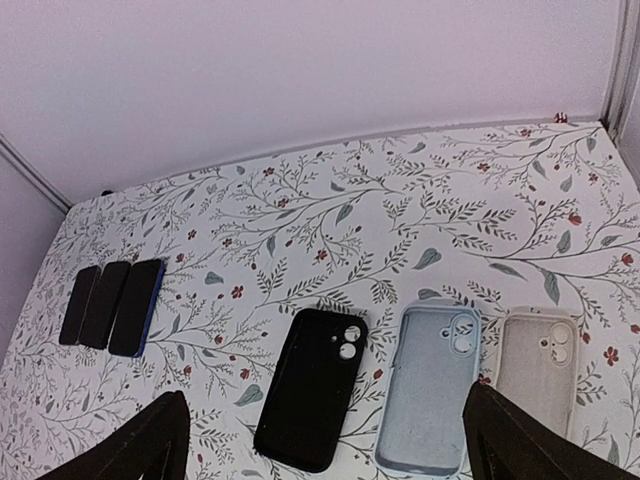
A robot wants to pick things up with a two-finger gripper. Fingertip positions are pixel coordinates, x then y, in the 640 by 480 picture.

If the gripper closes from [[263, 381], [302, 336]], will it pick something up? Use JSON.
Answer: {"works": false, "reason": "slips"}

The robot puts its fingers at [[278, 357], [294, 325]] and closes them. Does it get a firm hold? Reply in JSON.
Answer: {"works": false, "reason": "too_narrow"}

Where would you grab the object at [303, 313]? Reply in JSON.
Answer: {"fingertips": [[274, 337], [302, 353]]}

